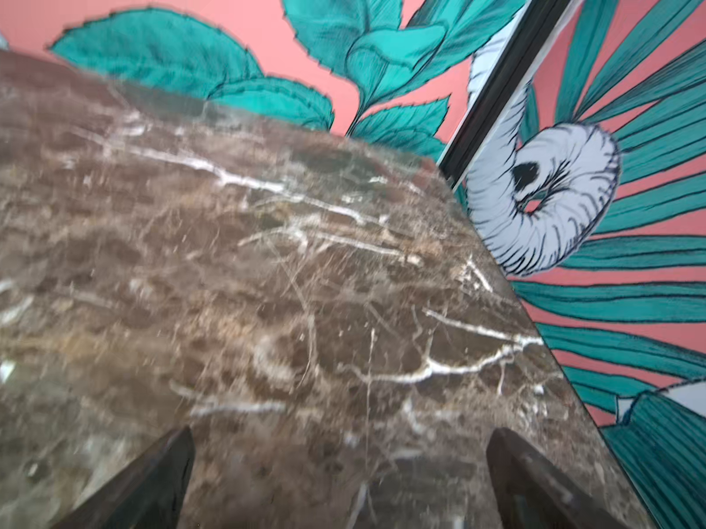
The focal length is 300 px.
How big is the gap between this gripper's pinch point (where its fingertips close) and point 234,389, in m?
0.088

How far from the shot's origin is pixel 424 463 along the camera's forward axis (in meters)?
0.167

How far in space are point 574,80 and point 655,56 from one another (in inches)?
2.97

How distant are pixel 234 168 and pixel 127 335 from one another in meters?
0.179

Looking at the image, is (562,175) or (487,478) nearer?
(487,478)

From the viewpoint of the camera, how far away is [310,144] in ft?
1.195

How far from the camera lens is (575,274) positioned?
1.083 feet

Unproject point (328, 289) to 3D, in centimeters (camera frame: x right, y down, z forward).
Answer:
(-1.9, 1.8, 22.6)

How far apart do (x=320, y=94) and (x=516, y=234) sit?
32.0 centimetres

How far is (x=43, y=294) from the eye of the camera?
0.154 m

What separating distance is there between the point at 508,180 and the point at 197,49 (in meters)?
0.433

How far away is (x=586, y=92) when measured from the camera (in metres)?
0.348

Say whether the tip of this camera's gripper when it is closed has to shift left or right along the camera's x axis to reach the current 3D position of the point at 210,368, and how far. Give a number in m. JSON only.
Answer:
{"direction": "left", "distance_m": 0.073}

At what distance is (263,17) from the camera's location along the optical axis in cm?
34.9

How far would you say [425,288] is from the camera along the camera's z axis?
263mm

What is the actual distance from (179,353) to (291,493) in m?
0.089

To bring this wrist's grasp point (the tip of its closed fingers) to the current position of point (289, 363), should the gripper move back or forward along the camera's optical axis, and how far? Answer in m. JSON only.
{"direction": "forward", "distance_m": 0.085}

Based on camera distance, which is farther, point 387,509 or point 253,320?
point 253,320

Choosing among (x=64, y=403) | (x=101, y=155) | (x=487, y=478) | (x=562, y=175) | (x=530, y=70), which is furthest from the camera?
(x=530, y=70)

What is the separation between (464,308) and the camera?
0.265m

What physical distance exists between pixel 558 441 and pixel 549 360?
0.068 meters

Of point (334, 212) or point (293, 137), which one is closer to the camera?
point (334, 212)

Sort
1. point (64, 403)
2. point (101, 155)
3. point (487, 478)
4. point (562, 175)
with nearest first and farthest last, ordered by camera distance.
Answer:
point (64, 403), point (487, 478), point (101, 155), point (562, 175)

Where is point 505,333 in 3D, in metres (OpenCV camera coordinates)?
(0.131, 0.056, 0.262)

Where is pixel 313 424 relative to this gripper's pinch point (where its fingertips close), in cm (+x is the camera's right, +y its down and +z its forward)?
(-1.6, 2.9, 6.7)

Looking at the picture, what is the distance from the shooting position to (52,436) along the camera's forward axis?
0.391ft

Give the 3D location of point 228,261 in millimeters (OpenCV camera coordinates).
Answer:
(-91, -2, 211)
